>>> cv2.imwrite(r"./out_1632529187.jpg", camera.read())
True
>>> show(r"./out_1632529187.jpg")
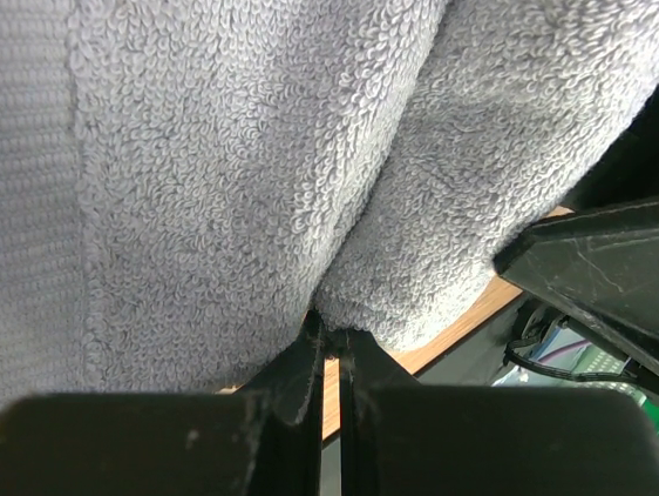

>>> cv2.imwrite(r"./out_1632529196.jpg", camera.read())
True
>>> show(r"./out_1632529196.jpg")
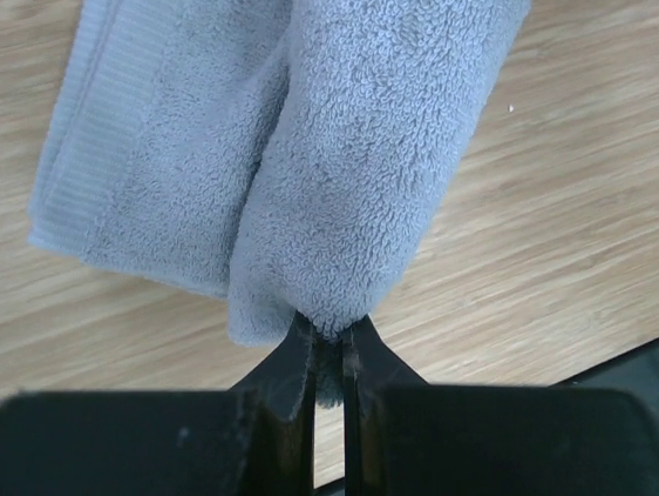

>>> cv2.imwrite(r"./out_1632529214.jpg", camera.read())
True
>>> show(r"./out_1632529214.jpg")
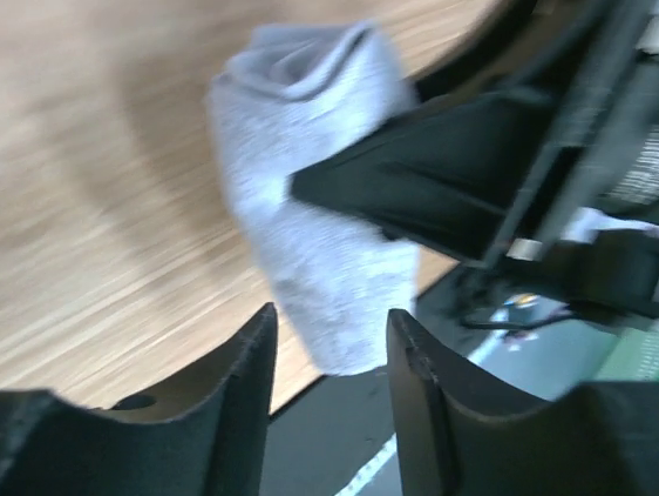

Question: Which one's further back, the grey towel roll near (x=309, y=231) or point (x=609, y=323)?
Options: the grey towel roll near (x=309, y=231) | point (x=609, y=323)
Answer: point (x=609, y=323)

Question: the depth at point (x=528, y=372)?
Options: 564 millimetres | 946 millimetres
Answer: 564 millimetres

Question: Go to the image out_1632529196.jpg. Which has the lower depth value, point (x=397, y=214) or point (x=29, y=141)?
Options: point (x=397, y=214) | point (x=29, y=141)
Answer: point (x=397, y=214)

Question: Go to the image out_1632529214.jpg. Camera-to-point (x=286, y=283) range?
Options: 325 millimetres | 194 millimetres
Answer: 194 millimetres

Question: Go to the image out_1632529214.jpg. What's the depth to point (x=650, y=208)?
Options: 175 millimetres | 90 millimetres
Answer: 175 millimetres

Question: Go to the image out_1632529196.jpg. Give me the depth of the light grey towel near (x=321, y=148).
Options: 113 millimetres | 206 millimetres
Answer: 113 millimetres

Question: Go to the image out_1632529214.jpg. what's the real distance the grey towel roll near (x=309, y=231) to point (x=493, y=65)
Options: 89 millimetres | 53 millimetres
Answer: 89 millimetres

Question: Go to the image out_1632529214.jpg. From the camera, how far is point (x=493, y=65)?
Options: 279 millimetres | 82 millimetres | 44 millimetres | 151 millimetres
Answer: 151 millimetres

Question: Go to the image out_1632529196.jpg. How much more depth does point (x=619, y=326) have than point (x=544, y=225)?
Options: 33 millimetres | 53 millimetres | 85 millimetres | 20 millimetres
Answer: 33 millimetres

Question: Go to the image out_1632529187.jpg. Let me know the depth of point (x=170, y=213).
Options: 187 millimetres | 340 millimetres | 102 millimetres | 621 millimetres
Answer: 102 millimetres

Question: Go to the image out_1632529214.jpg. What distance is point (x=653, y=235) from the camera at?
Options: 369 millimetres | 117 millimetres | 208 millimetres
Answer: 369 millimetres

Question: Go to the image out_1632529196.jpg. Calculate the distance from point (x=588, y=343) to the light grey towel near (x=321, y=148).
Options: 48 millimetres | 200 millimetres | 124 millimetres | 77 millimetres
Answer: 200 millimetres

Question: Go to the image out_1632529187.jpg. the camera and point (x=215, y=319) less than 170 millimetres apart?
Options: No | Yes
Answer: Yes

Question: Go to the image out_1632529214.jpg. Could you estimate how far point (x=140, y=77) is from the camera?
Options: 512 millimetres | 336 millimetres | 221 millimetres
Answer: 221 millimetres

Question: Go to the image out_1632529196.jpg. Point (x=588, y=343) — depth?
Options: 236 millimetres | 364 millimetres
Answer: 236 millimetres

